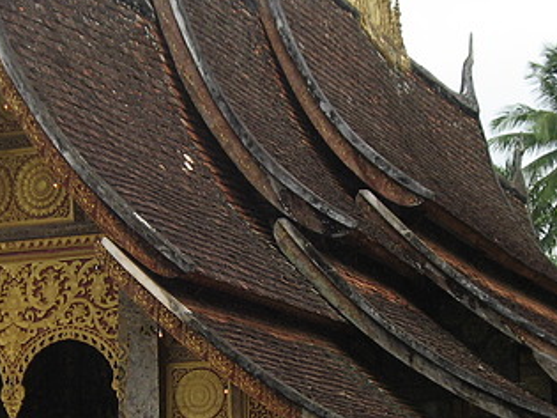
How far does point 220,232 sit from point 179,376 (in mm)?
1231

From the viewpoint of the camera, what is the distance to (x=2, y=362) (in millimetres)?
12598

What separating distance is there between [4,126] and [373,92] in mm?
6770

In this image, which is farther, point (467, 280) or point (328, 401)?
point (467, 280)

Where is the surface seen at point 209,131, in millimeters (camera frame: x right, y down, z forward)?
(-544, -606, 14506)

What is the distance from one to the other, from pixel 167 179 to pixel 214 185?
0.76 metres

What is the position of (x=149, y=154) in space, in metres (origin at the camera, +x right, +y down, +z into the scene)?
(-0.93, -0.39, 13.27)

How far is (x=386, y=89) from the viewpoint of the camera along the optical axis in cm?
1985

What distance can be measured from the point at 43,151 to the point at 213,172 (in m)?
2.28

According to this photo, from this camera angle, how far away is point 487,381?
43.6ft

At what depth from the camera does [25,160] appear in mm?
12893

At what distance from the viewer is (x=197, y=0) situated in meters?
15.9

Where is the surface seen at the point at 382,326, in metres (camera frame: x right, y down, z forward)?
(0.74, 0.83, 13.09)

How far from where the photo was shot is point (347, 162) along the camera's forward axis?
52.5 feet

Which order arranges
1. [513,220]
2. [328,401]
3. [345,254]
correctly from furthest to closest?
[513,220] > [345,254] > [328,401]

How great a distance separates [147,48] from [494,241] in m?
4.64

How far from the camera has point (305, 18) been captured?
1849cm

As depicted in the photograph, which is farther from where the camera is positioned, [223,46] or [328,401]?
[223,46]

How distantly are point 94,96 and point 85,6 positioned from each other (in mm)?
1142

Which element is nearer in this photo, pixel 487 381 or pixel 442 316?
pixel 487 381

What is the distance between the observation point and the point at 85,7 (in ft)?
45.9

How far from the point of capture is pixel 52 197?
12.7 metres

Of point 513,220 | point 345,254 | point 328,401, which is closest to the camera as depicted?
point 328,401
